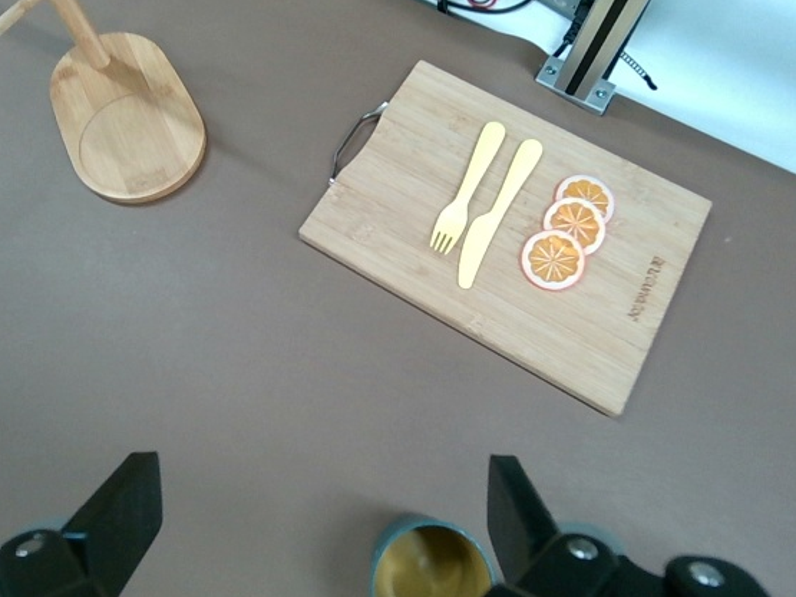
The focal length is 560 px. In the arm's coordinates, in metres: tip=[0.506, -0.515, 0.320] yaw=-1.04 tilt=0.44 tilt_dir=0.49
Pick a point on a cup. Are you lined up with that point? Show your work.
Cup: pixel (429, 570)
Where the gripper would land: (342, 484)
Error right in the image ≈ 0.068 m
Error up in the image ≈ -0.064 m
Image right, in the arm's axes = (cos(yaw), sin(yaw)) = (cos(-1.04), sin(-1.04)) = (0.506, -0.862)
Image up, in the arm's axes = (-sin(yaw), cos(yaw)) = (0.862, 0.506)
Move = error right · image right + error up · image up = 0.068 · (0.506, -0.862) + (-0.064) · (0.862, 0.506) = (-0.021, -0.091) m
Target = tip + move = (0.506, -0.515) + (-0.021, -0.091) = (0.485, -0.606) m
Length of the move = √((-0.021)² + (-0.091)²) = 0.093 m
Lined up (within 0.02 m)? 0.093 ≥ 0.02, so no
